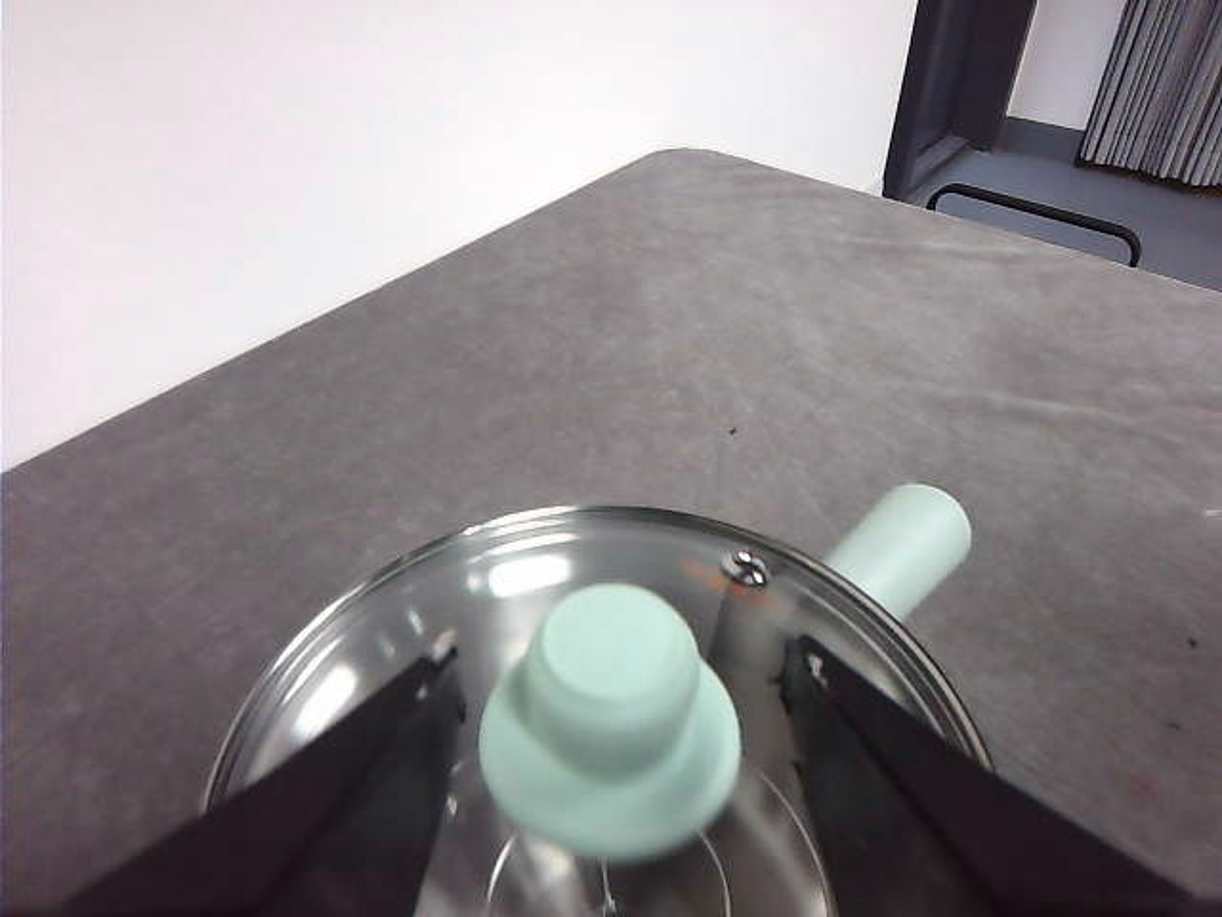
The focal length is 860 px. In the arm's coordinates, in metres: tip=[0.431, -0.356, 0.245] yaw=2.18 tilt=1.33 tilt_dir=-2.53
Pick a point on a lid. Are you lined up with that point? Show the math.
Lid: pixel (608, 717)
Going straight down, the gripper lands at: (641, 854)
Gap right in the picture ≈ -0.004 m
Gap up in the picture ≈ 0.013 m
Picture right, in the arm's axes = (cos(yaw), sin(yaw)) = (cos(2.18), sin(2.18)) = (-0.572, 0.820)
Picture up, in the arm's axes = (-sin(yaw), cos(yaw)) = (-0.820, -0.572)
Move = gap right · picture right + gap up · picture up = -0.004 · (-0.572, 0.820) + 0.013 · (-0.820, -0.572) = (-0.008, -0.011) m
Target = tip + move = (0.431, -0.356) + (-0.008, -0.011) = (0.423, -0.367) m
Length of the move = √((-0.008)² + (-0.011)²) = 0.014 m
Lined up (within 0.02 m)? 0.014 < 0.02, so yes
